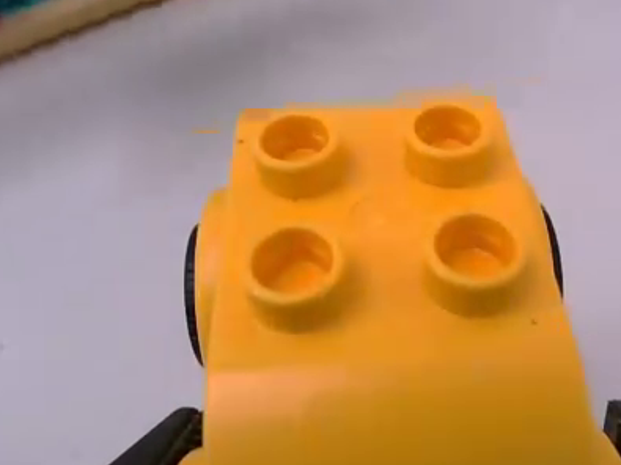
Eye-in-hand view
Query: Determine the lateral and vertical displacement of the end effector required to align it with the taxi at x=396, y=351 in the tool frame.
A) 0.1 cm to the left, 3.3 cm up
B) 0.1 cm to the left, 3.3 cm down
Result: A) 0.1 cm to the left, 3.3 cm up
